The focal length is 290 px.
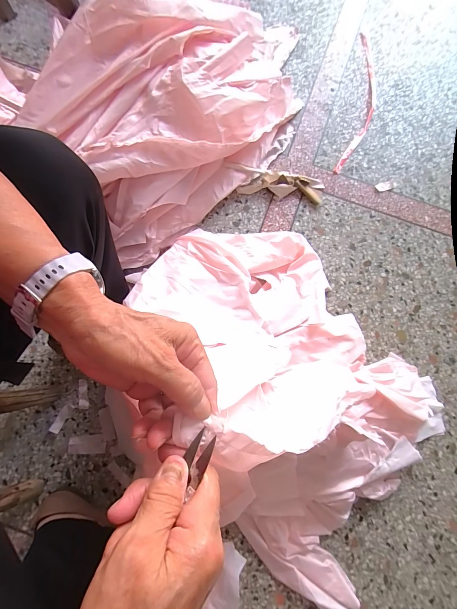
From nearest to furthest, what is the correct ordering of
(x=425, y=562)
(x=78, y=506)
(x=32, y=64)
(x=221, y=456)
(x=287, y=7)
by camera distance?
(x=221, y=456)
(x=78, y=506)
(x=425, y=562)
(x=32, y=64)
(x=287, y=7)

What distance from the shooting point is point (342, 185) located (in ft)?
2.364

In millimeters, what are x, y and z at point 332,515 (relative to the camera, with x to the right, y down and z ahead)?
(196, 397, 541)

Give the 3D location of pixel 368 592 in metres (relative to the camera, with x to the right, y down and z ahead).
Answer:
(0.266, 0.546, 0.544)

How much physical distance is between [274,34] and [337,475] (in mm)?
1056

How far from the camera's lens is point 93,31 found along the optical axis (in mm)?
492

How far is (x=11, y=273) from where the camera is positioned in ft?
0.659

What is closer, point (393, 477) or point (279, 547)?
point (279, 547)

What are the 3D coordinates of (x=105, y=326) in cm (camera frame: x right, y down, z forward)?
(-8.4, 1.5, 19.5)

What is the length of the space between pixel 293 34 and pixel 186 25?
40.5 cm

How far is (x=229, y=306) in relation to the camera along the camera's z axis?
0.546 metres

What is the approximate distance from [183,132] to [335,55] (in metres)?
0.570

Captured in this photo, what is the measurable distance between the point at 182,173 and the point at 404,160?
1.881 ft

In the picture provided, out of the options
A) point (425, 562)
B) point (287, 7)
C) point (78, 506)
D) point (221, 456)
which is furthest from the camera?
point (287, 7)

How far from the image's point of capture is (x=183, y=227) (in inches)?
26.29

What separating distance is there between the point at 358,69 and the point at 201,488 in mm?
1037

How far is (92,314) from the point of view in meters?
0.199

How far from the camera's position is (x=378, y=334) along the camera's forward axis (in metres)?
0.651

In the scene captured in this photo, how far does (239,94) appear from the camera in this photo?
1.888ft

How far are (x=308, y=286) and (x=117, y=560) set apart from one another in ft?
1.715

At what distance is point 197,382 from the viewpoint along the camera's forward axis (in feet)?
0.688

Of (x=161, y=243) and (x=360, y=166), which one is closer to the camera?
(x=161, y=243)

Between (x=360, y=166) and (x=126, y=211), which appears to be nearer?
(x=126, y=211)
